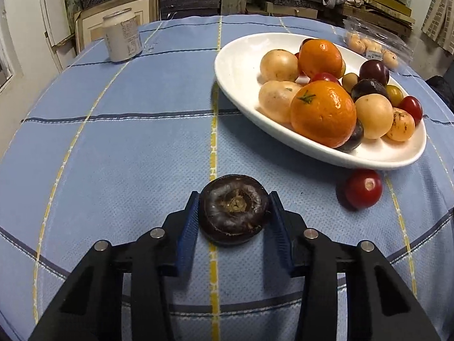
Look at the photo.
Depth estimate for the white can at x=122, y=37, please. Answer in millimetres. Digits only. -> 244
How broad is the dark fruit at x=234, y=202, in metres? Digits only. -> 0.039
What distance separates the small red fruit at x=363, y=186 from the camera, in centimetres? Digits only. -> 11.0
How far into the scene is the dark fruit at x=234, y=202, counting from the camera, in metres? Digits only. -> 0.107
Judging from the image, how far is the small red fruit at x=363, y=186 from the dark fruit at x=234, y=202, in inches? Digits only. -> 3.4
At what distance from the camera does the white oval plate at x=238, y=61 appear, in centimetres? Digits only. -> 21.6
